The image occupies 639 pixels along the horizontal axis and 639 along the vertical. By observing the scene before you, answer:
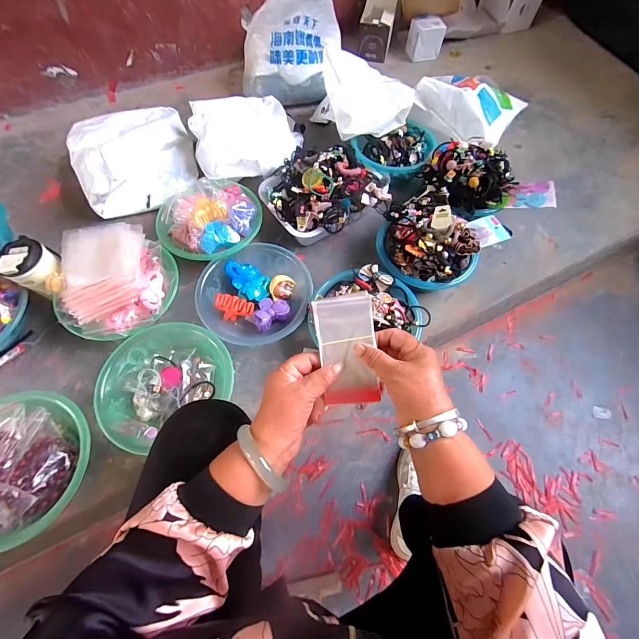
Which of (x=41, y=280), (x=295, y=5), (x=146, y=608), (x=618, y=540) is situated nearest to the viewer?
(x=146, y=608)

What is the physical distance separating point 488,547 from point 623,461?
85.2 centimetres

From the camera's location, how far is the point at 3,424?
1.798ft

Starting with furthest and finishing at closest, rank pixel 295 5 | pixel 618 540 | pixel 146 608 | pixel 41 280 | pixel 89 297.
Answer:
pixel 295 5 > pixel 618 540 > pixel 41 280 > pixel 89 297 > pixel 146 608

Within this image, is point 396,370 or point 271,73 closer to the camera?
point 396,370

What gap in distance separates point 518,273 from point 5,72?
5.048 ft

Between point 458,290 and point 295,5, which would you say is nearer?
point 458,290

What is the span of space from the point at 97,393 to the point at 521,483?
0.94 metres

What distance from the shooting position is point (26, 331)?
0.69 m

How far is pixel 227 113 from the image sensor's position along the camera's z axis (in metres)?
0.81

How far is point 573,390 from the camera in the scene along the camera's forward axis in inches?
34.40

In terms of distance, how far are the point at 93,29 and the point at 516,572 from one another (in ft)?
4.86

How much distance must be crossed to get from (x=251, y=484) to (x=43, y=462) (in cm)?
48.8

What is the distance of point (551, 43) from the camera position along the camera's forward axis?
4.248 feet

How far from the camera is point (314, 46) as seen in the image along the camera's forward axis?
95.7 cm

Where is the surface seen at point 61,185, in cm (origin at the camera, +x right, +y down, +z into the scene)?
(-71.0, -36.8, 87.6)

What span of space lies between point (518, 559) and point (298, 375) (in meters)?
0.23

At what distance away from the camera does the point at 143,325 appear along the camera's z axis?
0.65m

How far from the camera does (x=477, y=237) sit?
723 mm

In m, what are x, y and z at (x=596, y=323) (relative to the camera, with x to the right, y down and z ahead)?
(0.842, 0.012, 0.970)

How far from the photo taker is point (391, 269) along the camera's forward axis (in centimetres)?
69.4

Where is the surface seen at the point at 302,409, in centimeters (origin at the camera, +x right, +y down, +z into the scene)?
(-1.7, 8.8, 31.3)
